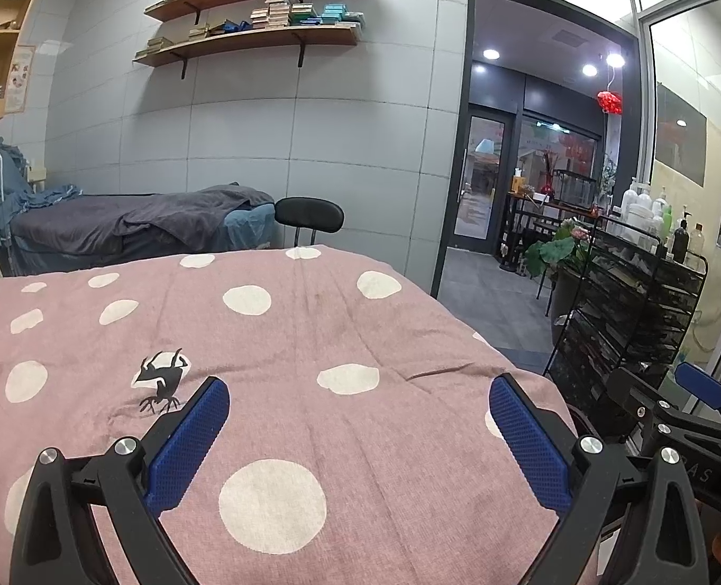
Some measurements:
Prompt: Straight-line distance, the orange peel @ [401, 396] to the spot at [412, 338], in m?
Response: I can't see the orange peel here.

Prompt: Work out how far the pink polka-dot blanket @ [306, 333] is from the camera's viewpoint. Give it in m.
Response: 0.417 metres

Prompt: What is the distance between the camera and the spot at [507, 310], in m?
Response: 2.658 metres

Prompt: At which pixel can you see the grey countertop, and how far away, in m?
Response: I can't find the grey countertop in this picture.

